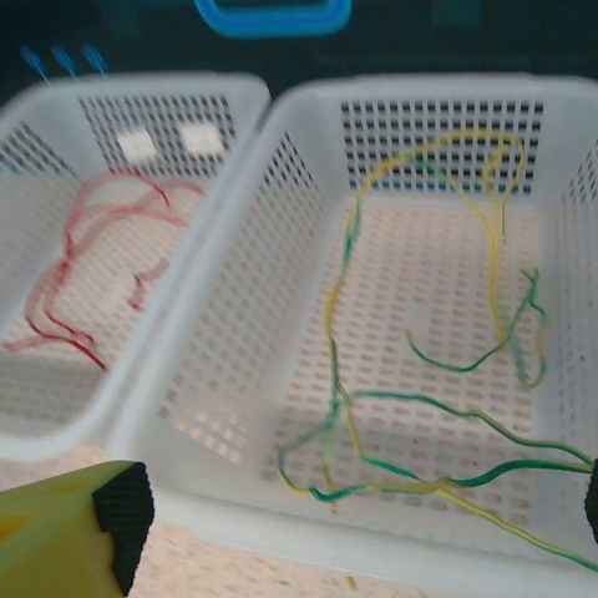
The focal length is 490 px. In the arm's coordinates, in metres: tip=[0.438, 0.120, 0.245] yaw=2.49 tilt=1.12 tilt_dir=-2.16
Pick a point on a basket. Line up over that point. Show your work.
Basket: at (209, 374)
Spot straight below the gripper: (406, 582)
Offset right in the picture ~ -0.120 m
Offset up in the picture ~ 0.126 m
Picture right, in the arm's axes = (cos(yaw), sin(yaw)) = (cos(2.49), sin(2.49)) = (-0.795, 0.606)
Picture up, in the arm's axes = (-sin(yaw), cos(yaw)) = (-0.606, -0.795)
Move = offset right * picture right + offset up * picture up = -0.120 * (-0.795, 0.606) + 0.126 * (-0.606, -0.795) = (0.019, -0.173) m
New position = tip + move = (0.438, 0.120) + (0.019, -0.173) = (0.457, -0.053) m
Distance to move = sqrt(0.019**2 + (-0.173)**2) = 0.174 m
Already lined up (within 0.02 m)? 0.174 >= 0.02, so no
